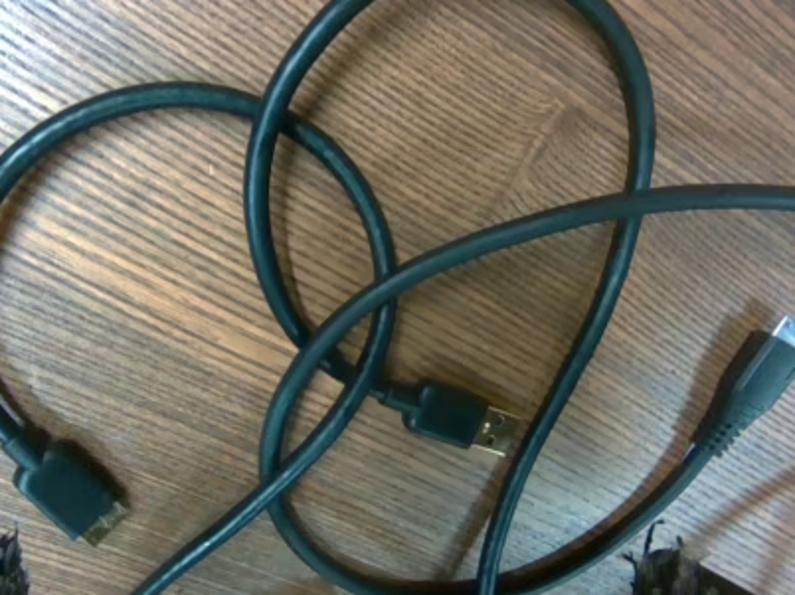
The left/right displacement of the black USB plug at (768, 360) relative to the tool tip is 0.123 m right.
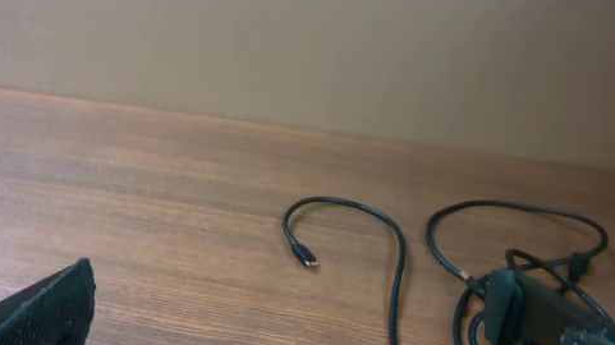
The left/right displacement of the small plug at (302, 252) relative to the tool tip is 0.004 m right.
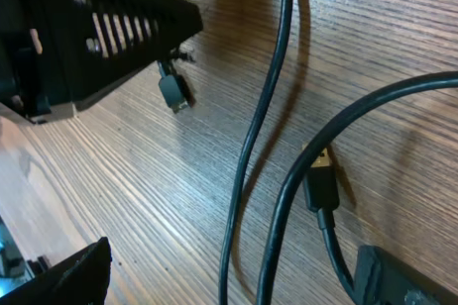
The left/right displacement of the black USB plug at (318, 182) relative to the tool tip is 0.037 m right.
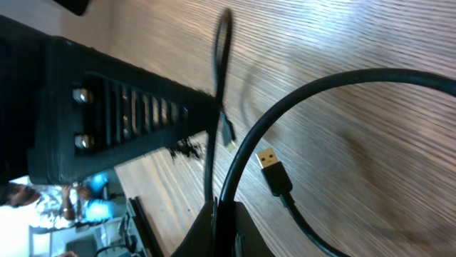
The left/right displacement of the black USB plug at (274, 172) relative to the tool tip is 0.025 m right.
